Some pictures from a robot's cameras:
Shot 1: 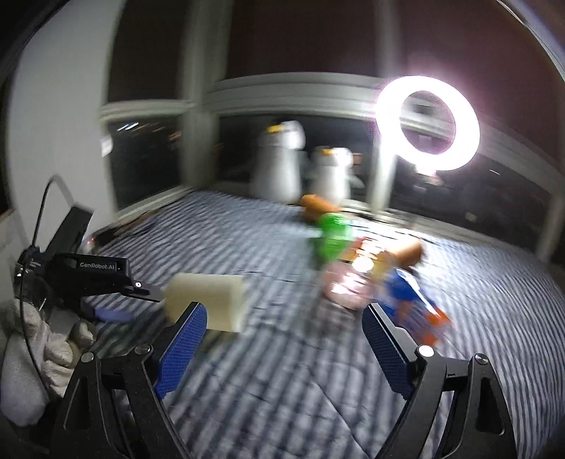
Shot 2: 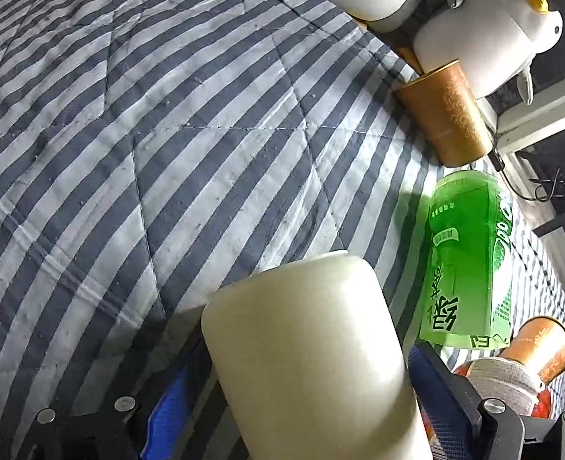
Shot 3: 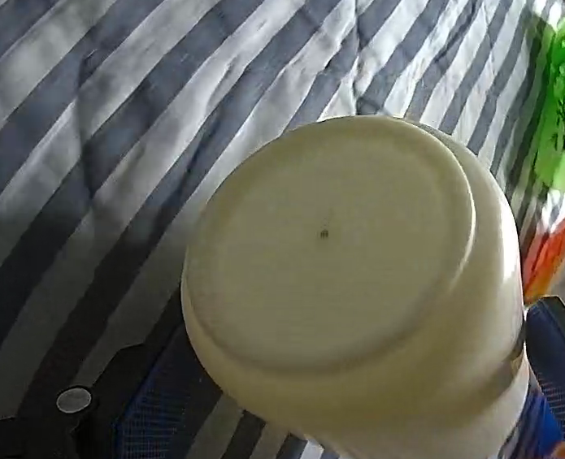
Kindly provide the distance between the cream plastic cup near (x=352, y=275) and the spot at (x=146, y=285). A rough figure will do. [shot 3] Around 69 millimetres.
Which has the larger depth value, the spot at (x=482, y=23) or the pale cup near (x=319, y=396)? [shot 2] The spot at (x=482, y=23) is the farther one.
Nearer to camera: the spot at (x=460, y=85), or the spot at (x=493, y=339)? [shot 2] The closer one is the spot at (x=493, y=339).
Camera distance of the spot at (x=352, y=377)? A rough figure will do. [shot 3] Close to 83 millimetres.
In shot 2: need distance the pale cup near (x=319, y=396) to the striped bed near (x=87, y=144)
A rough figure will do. Straight line: 156 millimetres.
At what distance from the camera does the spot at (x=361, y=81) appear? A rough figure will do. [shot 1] It's 509 millimetres away.
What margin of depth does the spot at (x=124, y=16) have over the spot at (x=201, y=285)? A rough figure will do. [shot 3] 26 millimetres, approximately.
